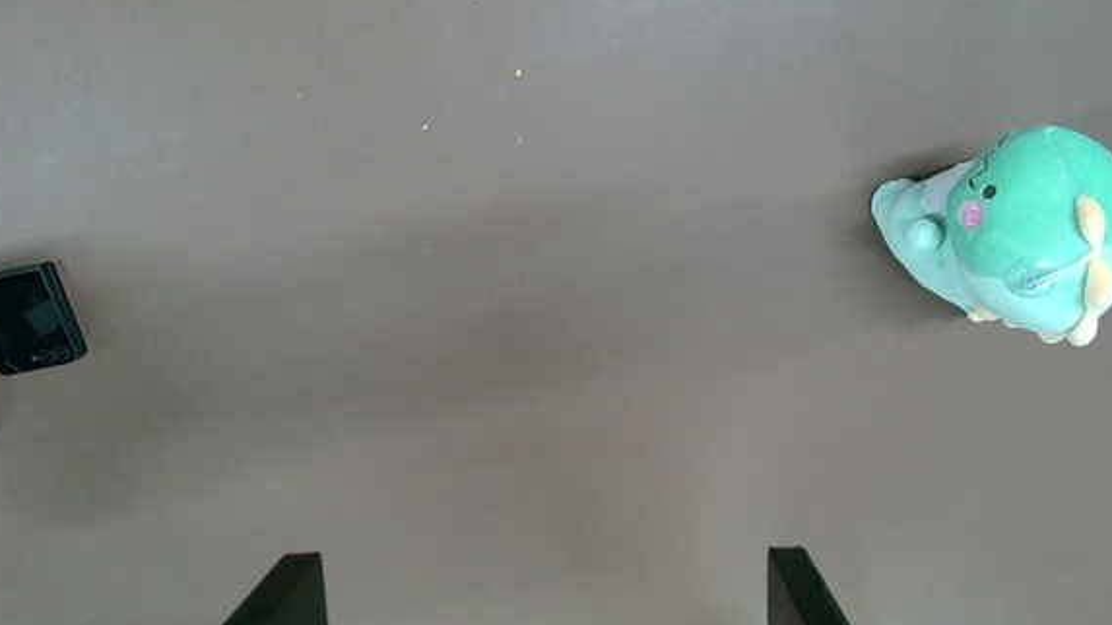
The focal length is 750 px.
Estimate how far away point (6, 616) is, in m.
0.698
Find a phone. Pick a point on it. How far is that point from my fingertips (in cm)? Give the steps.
Where the fingertips would meet: pixel (547, 563), depth ~ 16.4 cm
Phone: pixel (24, 321), depth ~ 60.2 cm
Ahead = object depth - fingertip depth = 60.2 - 16.4 = 43.8 cm
Right of the fingertips ~ -45.3 cm
Down from the fingertips ~ -3.5 cm
Distance = sqrt(ahead**2 + right**2 + down**2) = sqrt(43.8**2 + (-45.3)**2 + (-3.5)**2) = 63.1 cm
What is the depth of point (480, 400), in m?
0.637
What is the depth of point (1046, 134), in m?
0.428
